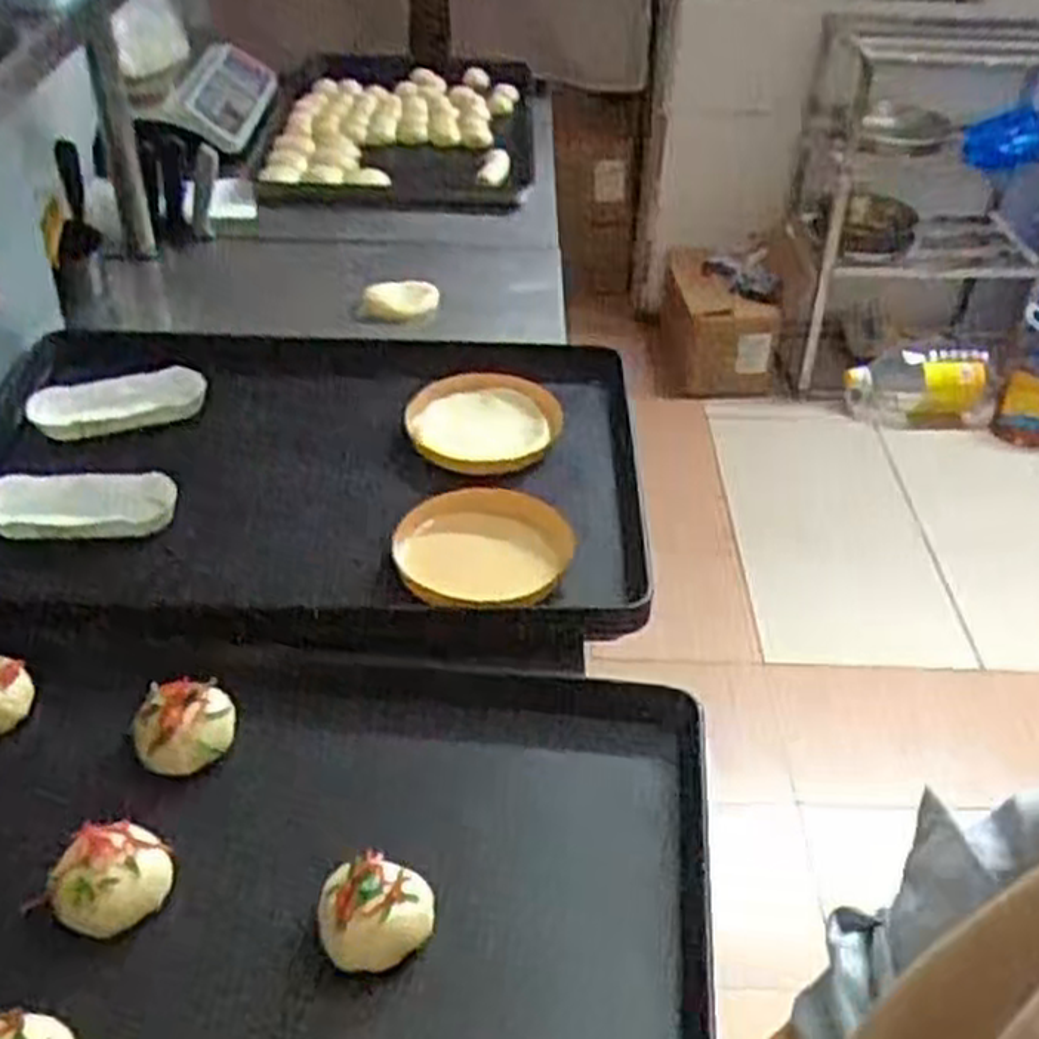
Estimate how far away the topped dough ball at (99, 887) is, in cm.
67.5
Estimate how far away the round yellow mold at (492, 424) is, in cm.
105.9
